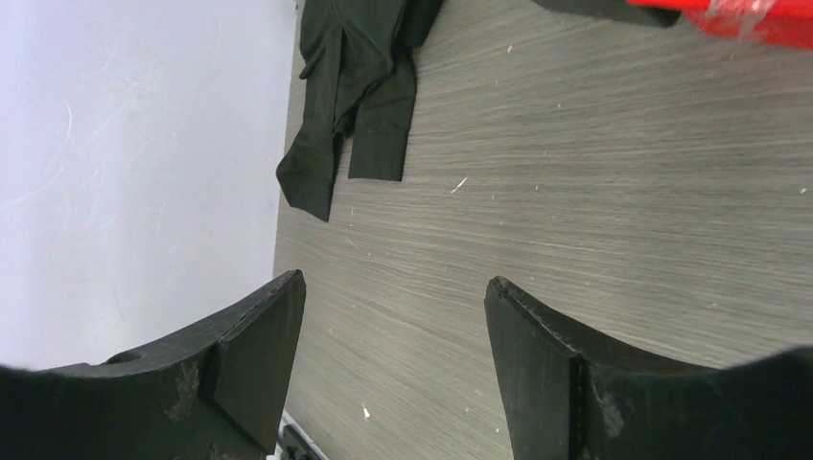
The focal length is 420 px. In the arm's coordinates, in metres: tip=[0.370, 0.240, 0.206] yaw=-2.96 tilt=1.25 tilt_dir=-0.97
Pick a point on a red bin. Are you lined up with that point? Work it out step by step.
Red bin: pixel (772, 21)
Going straight down, the gripper lands at: (625, 293)
Error right in the image ≈ 0.097 m
Error up in the image ≈ 0.107 m
Image right, in the arm's axes = (cos(yaw), sin(yaw)) = (cos(-2.96), sin(-2.96)) = (-0.984, -0.181)
Image up, in the arm's axes = (-sin(yaw), cos(yaw)) = (0.181, -0.984)
Move = error right × image right + error up × image up = 0.097 × (-0.984, -0.181) + 0.107 × (0.181, -0.984) = (-0.076, -0.123) m
Goal = tip + move = (0.370, 0.240) + (-0.076, -0.123) = (0.294, 0.117) m
Distance to move = √((-0.076)² + (-0.123)²) = 0.145 m
Lined up (within 0.02 m)? 0.145 ≥ 0.02, so no
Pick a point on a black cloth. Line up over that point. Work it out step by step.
Black cloth: pixel (360, 35)
Going straight down, the gripper lands at: (625, 293)
Error right in the image ≈ -0.231 m
Error up in the image ≈ 0.288 m
Image right, in the arm's axes = (cos(yaw), sin(yaw)) = (cos(-2.96), sin(-2.96)) = (-0.984, -0.181)
Image up, in the arm's axes = (-sin(yaw), cos(yaw)) = (0.181, -0.984)
Move = error right × image right + error up × image up = -0.231 × (-0.984, -0.181) + 0.288 × (0.181, -0.984) = (0.279, -0.242) m
Goal = tip + move = (0.370, 0.240) + (0.279, -0.242) = (0.649, -0.002) m
Distance to move = √(0.279² + (-0.242)²) = 0.369 m
Already lined up (within 0.02 m)? 0.369 ≥ 0.02, so no
